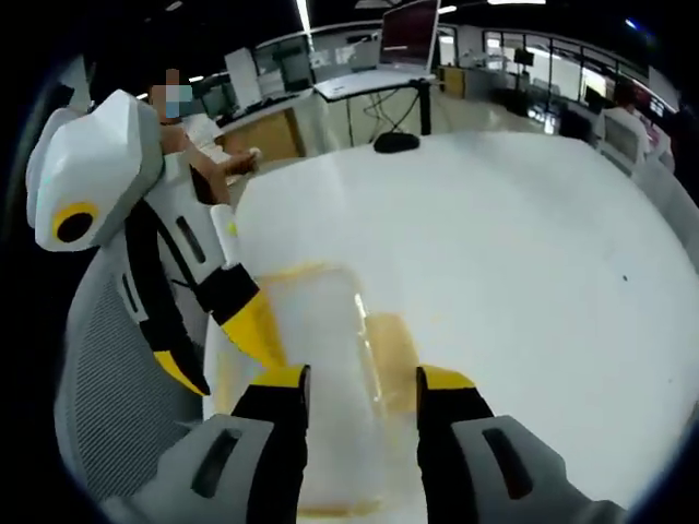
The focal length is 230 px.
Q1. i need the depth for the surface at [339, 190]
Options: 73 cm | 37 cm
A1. 37 cm

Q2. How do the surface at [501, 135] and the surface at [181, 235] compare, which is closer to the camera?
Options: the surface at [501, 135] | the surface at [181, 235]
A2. the surface at [181, 235]

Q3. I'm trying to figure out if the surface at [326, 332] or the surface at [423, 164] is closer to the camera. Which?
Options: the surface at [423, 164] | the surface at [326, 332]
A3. the surface at [326, 332]

